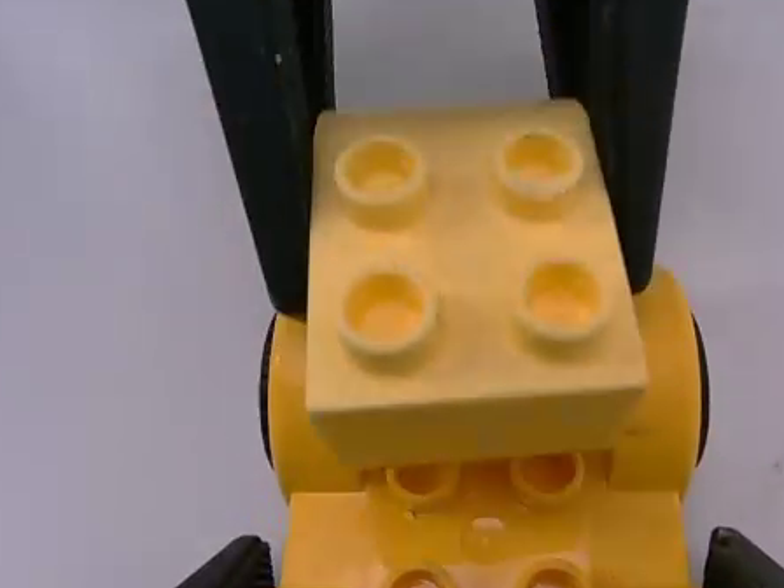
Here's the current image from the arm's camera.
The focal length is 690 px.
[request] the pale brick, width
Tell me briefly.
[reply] Close to 3.3 centimetres.
